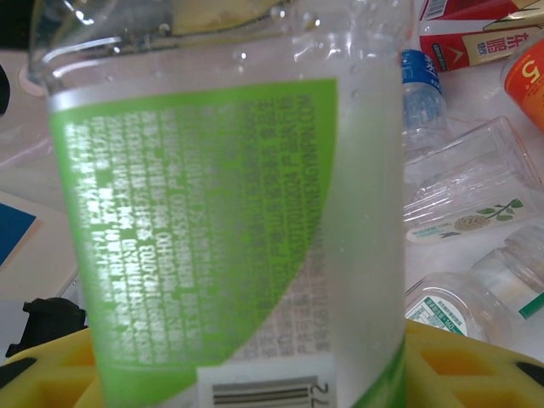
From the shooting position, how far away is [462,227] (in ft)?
0.777

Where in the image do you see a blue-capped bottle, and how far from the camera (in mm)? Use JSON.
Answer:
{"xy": [421, 85], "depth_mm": 289}

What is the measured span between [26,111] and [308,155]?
0.382 metres

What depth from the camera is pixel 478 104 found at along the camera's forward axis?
0.302 meters

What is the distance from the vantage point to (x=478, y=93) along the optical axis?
30.6 cm

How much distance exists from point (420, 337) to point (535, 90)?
0.239 m

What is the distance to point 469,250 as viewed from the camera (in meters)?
0.256

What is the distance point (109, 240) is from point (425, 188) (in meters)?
0.240

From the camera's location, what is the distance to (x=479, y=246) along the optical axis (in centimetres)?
25.2

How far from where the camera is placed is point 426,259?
27.2 cm

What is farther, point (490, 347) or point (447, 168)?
point (447, 168)

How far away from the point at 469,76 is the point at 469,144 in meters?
0.130

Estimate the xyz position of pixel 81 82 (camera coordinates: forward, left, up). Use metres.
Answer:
(0.046, 0.026, 0.017)

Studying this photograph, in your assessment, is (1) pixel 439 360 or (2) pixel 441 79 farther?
(2) pixel 441 79

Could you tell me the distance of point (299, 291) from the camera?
4.8cm

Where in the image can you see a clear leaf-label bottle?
(472, 188)

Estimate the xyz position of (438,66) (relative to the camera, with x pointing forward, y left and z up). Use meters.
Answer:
(0.329, -0.167, 0.136)

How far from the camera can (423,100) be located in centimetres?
29.0
